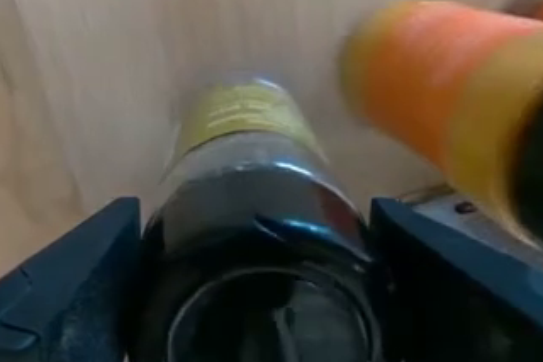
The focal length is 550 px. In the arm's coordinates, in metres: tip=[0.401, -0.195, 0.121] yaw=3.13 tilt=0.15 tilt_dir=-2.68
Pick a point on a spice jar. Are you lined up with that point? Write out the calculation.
Spice jar: pixel (255, 313)
Spot straight below the gripper: (257, 220)
Error right in the image ~ -0.008 m
Error up in the image ~ 0.001 m
Image right, in the arm's axes = (cos(yaw), sin(yaw)) = (cos(3.13), sin(3.13)) = (-1.000, 0.012)
Image up, in the arm's axes = (-sin(yaw), cos(yaw)) = (-0.012, -1.000)
Move = error right * image right + error up * image up = -0.008 * (-1.000, 0.012) + 0.001 * (-0.012, -1.000) = (0.008, -0.001) m
Target = tip + move = (0.401, -0.195) + (0.008, -0.001) = (0.409, -0.196) m
Length of the move = sqrt(0.008**2 + (-0.001)**2) = 0.008 m
Lined up (within 0.02 m)? 0.008 < 0.02, so yes
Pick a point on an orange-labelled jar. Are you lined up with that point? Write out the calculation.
Orange-labelled jar: pixel (501, 107)
Spot straight below the gripper: (257, 220)
Error right in the image ~ 0.053 m
Error up in the image ~ 0.020 m
Image right, in the arm's axes = (cos(yaw), sin(yaw)) = (cos(3.13), sin(3.13)) = (-1.000, 0.012)
Image up, in the arm's axes = (-sin(yaw), cos(yaw)) = (-0.012, -1.000)
Move = error right * image right + error up * image up = 0.053 * (-1.000, 0.012) + 0.020 * (-0.012, -1.000) = (-0.053, -0.019) m
Target = tip + move = (0.401, -0.195) + (-0.053, -0.019) = (0.348, -0.214) m
Length of the move = sqrt((-0.053)**2 + (-0.019)**2) = 0.056 m
Lined up (within 0.02 m)? 0.056 >= 0.02, so no
